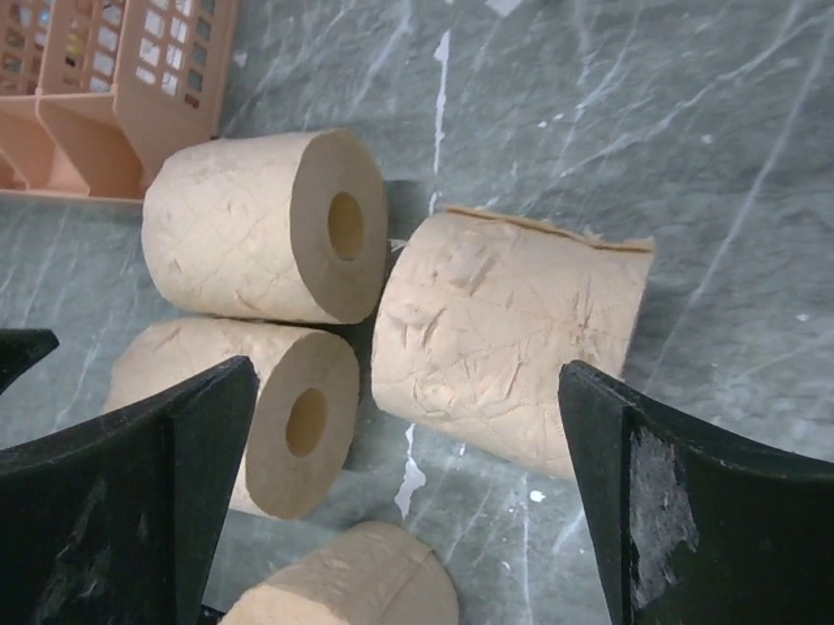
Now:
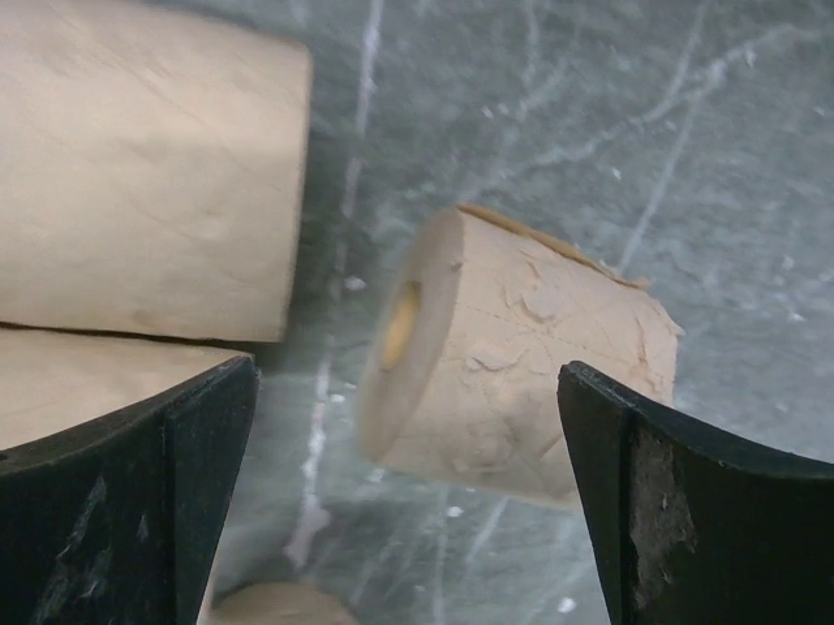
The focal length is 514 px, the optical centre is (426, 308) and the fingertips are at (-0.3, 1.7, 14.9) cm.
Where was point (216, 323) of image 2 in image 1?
[283, 305]
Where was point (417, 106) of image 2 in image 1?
[479, 139]
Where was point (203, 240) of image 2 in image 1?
[250, 251]
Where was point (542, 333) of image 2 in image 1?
[463, 296]
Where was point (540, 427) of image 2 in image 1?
[466, 375]
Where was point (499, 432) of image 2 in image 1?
[435, 379]
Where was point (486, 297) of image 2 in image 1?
[413, 270]
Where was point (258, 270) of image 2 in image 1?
[278, 265]
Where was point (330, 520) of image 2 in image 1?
[425, 481]
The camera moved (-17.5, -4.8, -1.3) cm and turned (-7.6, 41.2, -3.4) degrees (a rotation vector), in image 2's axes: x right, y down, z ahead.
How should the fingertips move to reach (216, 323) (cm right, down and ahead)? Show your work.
Match in image 1: (283, 305)
Lens distortion: small
With the camera's turn undone = (283, 305) rotated by (7.6, -41.2, 3.4) degrees = (-364, 171)
Shift in x = -364 - 216 = -580 px
Pixels from centre = -364 - 426 = -790 px
Depth = (focal length × move right - pixels from centre × move ahead) / shift = (514 × (-17.5) - (-790) × (-1.3)) / (-580) = (-8995 - 1027) / (-580) = -10022 / (-580) = 17.3 cm
Right of the camera = (x - centre x) × depth / focal length = (216 - 426) × 17.3 / 514 = -7.1 cm
Down from the camera = (y - centre y) × depth / focal length = (323 - 308) × 17.3 / 514 = 0.5 cm
From the fingertips = (right, down, depth) - fingertips = (-7.1, 0.5, 17.3) - (-0.3, 1.7, 14.9) = (-6.8, -1.2, 2.4) cm
Would the fingertips close on that exact spot? no
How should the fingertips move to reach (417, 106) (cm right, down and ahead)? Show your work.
Match in image 1: (479, 139)
Lens distortion: small
With the camera's turn undone = (479, 139) rotated by (7.6, -41.2, 3.4) degrees = (68, 1)
Shift in x = 68 - 417 = -349 px
Pixels from centre = 68 - 426 = -358 px
Depth = (focal length × move right - pixels from centre × move ahead) / shift = (514 × (-17.5) - (-358) × (-1.3)) / (-349) = (-8995 - 465.4) / (-349) = -9460.4 / (-349) = 27.1 cm
Right of the camera ≈ -0.5 cm
Down from the camera ≈ -10.8 cm
From the fingertips = (right, down, depth) - fingertips = (-0.5, -10.8, 27.1) - (-0.3, 1.7, 14.9) = (-0.2, -12.5, 12.2) cm
Would the fingertips close on that exact spot? no
